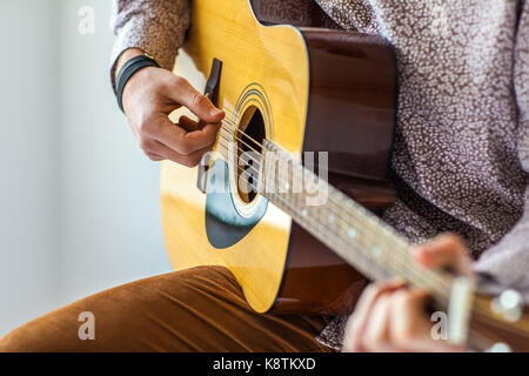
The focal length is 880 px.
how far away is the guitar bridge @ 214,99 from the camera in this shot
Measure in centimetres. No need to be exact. 119
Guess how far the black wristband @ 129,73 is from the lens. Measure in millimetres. 1217
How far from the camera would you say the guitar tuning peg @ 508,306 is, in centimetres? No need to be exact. 68
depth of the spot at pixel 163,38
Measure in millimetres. 1278
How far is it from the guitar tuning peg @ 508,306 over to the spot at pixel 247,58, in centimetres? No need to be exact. 52
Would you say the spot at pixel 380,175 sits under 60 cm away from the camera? No.
